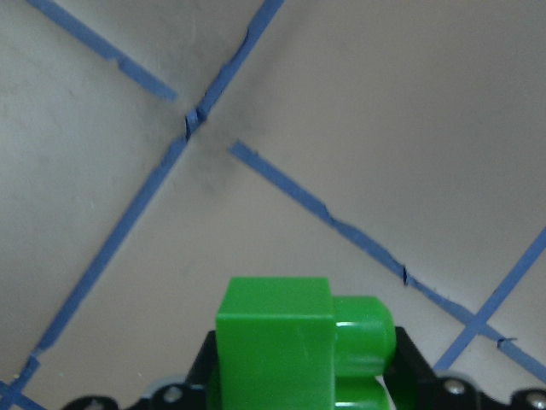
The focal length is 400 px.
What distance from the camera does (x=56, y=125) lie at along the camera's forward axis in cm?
25.8

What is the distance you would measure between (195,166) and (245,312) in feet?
0.519

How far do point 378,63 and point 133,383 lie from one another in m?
0.278

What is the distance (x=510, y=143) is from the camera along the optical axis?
0.261m

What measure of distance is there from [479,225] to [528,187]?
4.1 centimetres

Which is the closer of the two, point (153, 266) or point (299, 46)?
point (299, 46)

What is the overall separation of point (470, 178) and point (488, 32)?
9.3 cm

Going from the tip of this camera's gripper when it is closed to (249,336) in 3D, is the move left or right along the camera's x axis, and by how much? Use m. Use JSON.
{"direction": "left", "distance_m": 0.019}

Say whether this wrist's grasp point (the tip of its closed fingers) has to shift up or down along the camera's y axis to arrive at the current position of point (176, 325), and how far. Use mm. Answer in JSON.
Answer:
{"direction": "down", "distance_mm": 28}

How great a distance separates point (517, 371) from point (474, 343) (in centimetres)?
4.0

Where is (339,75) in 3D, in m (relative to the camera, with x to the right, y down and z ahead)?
(0.042, -0.083, 0.254)

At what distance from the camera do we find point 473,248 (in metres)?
0.273

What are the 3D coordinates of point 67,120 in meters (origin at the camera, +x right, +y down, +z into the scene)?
(-0.134, -0.055, 0.257)

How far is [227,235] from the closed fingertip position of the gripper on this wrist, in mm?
124

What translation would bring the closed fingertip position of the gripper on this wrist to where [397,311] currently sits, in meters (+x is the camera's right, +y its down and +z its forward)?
(0.074, 0.017, 0.119)

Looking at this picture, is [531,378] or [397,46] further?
[531,378]

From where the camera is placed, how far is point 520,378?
0.946 ft

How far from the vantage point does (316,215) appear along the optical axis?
10.56 inches

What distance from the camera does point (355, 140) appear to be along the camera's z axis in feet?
0.855

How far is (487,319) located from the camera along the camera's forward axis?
281mm

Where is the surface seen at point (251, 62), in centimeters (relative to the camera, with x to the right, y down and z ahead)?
(-1.5, -9.0, 25.2)

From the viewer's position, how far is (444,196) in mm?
267

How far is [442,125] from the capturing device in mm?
259

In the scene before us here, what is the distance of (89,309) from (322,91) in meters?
0.218
